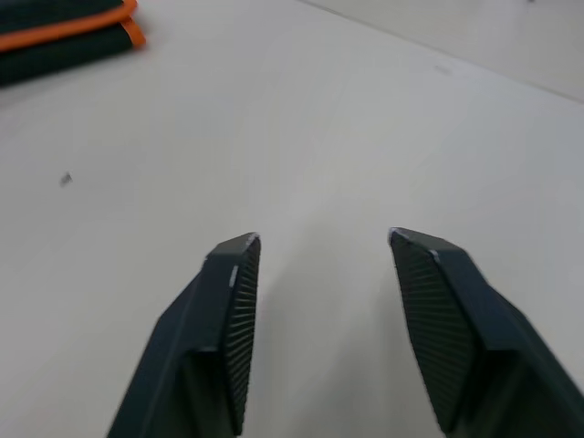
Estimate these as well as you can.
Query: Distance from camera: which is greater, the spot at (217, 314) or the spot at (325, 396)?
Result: The spot at (325, 396)
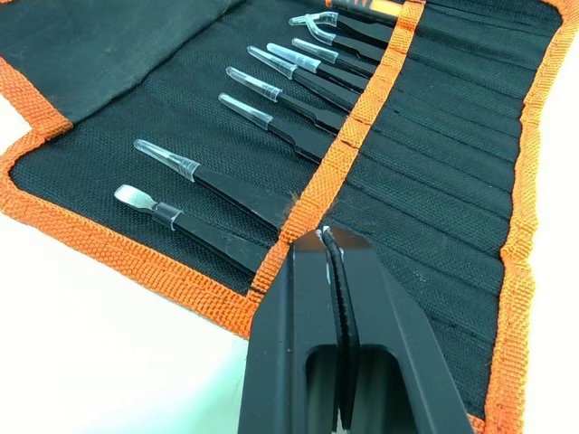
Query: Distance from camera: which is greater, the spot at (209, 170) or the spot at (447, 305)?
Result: The spot at (209, 170)
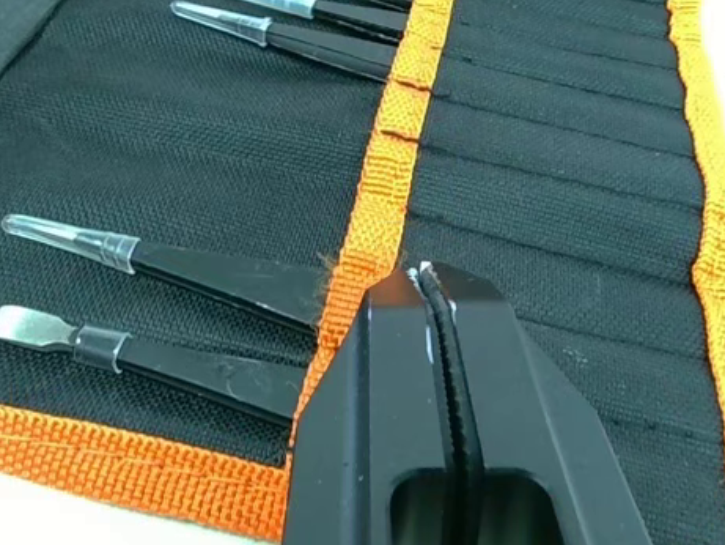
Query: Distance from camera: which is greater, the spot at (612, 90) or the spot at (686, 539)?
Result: The spot at (612, 90)
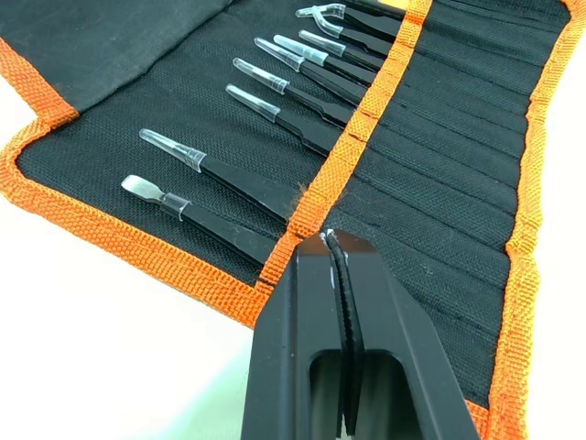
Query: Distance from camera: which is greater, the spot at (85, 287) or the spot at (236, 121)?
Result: The spot at (236, 121)
